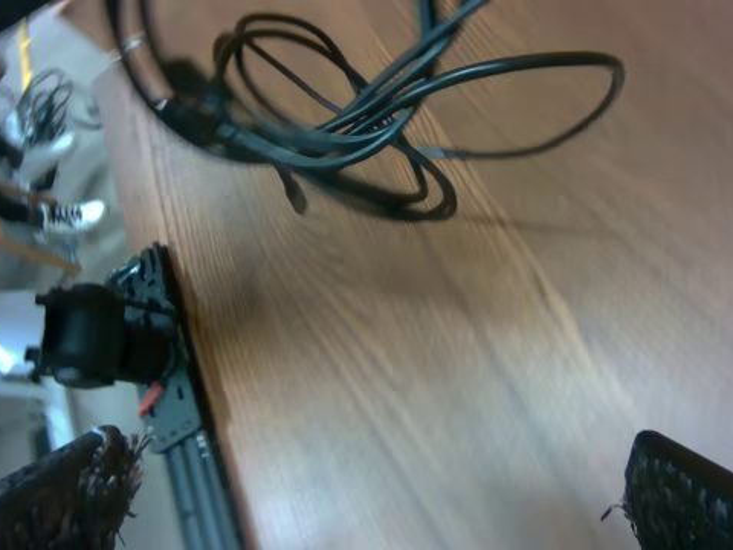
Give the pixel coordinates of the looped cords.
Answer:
[361,113]

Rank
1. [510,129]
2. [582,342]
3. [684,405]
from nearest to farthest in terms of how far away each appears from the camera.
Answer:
[684,405]
[582,342]
[510,129]

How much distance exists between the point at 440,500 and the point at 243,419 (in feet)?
0.726

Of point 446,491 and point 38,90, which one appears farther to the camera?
point 38,90

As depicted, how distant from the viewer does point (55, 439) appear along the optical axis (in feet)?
5.693

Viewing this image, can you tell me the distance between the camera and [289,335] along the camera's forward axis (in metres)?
0.529

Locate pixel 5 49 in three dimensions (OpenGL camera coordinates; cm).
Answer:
(-208.0, 130.1, -292.0)

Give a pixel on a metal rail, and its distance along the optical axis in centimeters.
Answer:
(187, 436), 51.7 centimeters

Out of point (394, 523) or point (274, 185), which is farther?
point (274, 185)

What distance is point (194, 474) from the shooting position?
0.504 meters

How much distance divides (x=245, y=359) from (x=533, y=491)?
0.317m

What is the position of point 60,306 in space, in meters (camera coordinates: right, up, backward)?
(-0.264, -0.027, -0.437)

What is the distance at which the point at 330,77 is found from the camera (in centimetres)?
61.9

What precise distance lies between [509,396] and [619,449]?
0.091 metres

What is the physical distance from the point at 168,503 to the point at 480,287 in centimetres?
37.9

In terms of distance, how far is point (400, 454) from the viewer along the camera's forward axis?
1.449 ft

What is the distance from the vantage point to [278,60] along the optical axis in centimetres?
66.8

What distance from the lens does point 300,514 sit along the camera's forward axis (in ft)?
1.525

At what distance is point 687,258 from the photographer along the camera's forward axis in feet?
1.280
